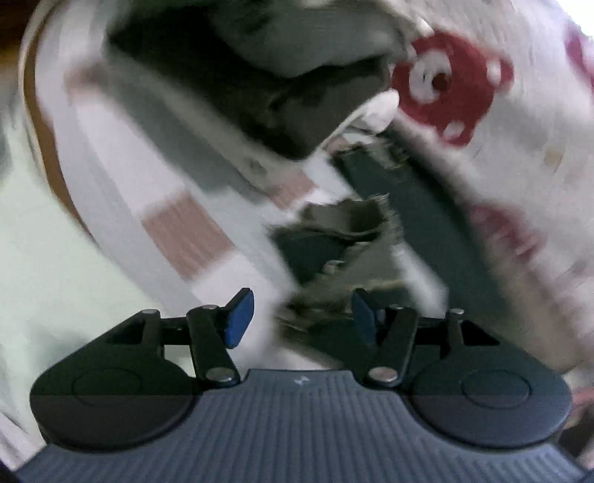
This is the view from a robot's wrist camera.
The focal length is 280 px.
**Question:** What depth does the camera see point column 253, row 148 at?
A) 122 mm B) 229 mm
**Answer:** B

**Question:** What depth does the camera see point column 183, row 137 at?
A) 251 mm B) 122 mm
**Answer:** A

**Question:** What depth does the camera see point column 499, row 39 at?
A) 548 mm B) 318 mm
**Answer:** B

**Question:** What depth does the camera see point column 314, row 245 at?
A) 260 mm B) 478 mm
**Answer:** A

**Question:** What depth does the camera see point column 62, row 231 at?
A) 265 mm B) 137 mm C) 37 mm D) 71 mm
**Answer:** B

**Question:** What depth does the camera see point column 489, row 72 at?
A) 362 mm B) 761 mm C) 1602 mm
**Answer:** A

